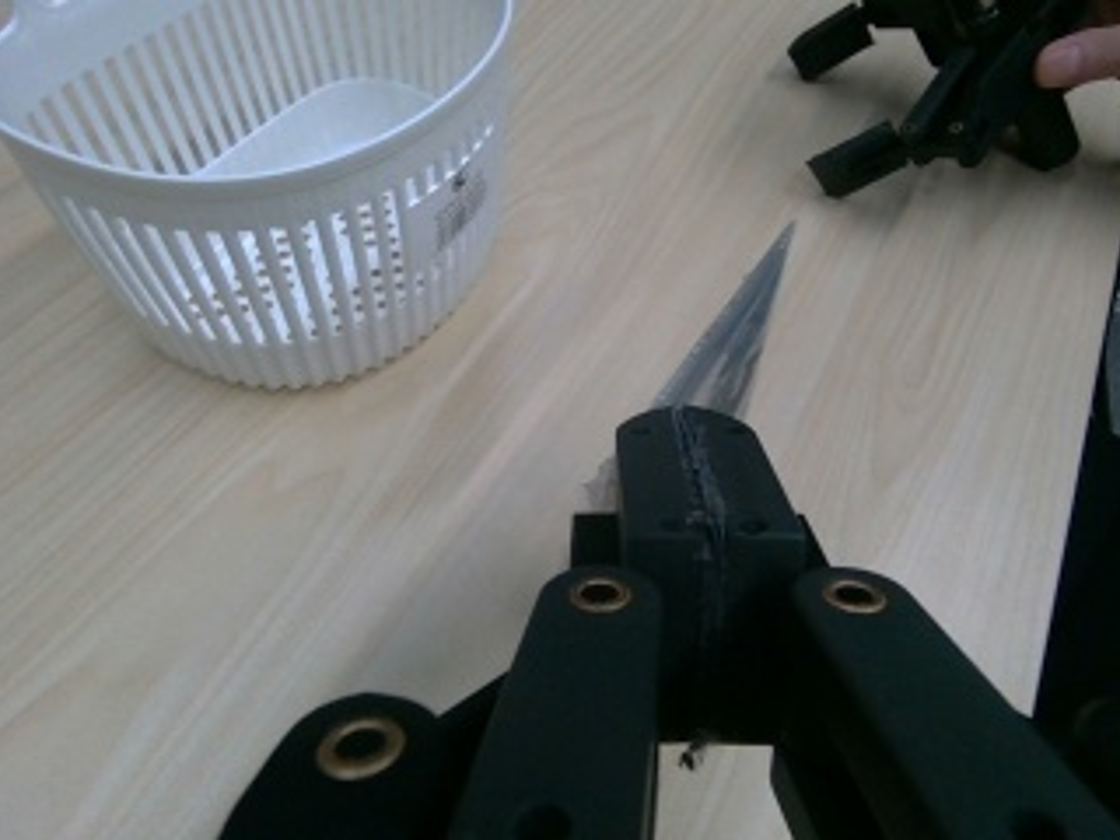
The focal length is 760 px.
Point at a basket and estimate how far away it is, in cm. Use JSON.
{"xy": [253, 141], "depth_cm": 29.8}
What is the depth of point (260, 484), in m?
0.252
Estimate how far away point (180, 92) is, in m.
0.262
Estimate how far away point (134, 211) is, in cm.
19.4
